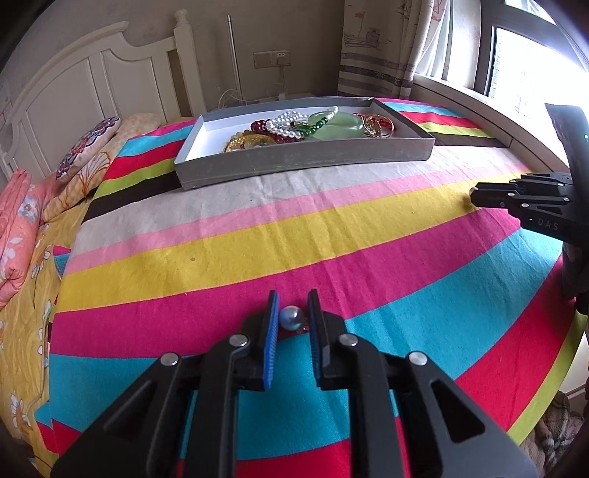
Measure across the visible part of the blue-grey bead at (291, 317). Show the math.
Actual size: about 1.4 cm
Endpoints: (291, 305), (291, 331)
Size in the image = 331 - 305 = 26 px
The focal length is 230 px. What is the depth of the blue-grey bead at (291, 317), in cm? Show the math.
Distance = focal length * actual size / size in the image = 230 * 1.4 / 26 = 12.4 cm
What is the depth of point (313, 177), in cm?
21.0
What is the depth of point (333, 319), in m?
0.091
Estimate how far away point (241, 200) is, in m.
0.194
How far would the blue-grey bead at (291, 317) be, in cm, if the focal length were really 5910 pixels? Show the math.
Distance = focal length * actual size / size in the image = 5910 * 1.4 / 26 = 318.2 cm
